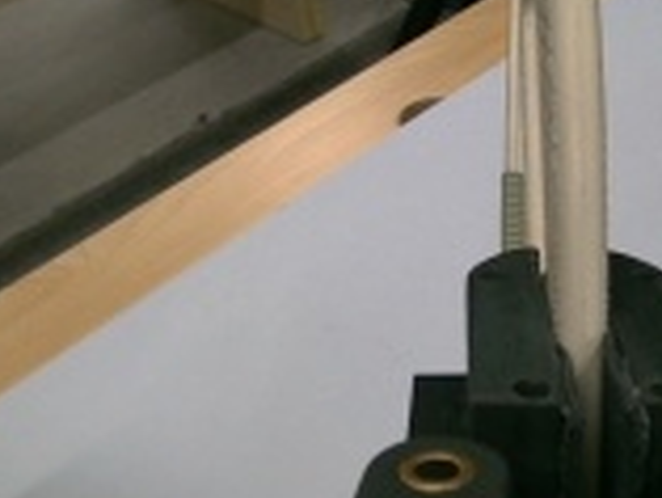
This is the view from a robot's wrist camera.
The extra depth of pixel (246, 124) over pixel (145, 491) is 130.5cm.
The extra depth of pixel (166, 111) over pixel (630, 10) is 112.0cm.
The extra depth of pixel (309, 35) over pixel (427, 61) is 122.4cm.
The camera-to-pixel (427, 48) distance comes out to 71.1cm.
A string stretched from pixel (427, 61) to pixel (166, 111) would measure 117.0cm.
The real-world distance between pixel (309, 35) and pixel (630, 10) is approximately 129.5cm.
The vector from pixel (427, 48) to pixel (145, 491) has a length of 42.0cm.
